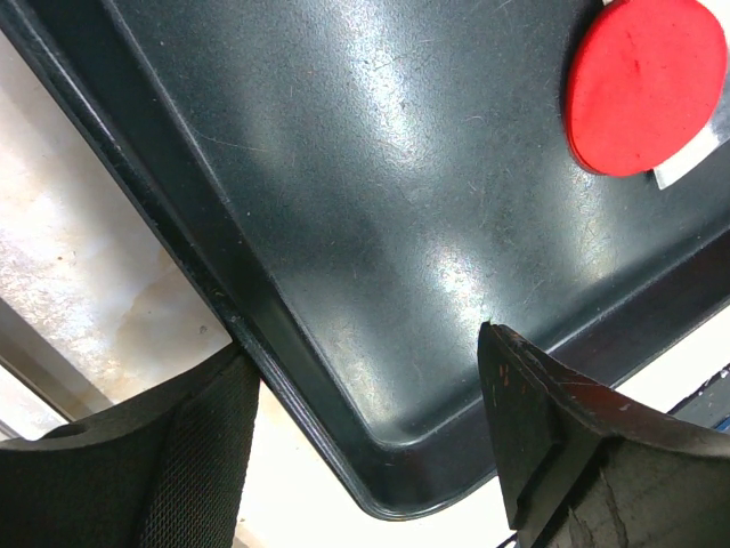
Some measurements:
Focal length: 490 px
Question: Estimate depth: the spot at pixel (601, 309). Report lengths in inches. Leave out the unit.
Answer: 9

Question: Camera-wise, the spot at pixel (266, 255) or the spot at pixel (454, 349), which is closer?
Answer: spot at pixel (266, 255)

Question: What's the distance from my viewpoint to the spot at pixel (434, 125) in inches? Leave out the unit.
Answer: 6

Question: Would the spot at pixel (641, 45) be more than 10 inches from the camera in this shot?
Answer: no

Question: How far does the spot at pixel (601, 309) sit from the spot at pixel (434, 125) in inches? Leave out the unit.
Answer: 5

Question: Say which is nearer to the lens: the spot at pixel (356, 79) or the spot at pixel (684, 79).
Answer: spot at pixel (356, 79)

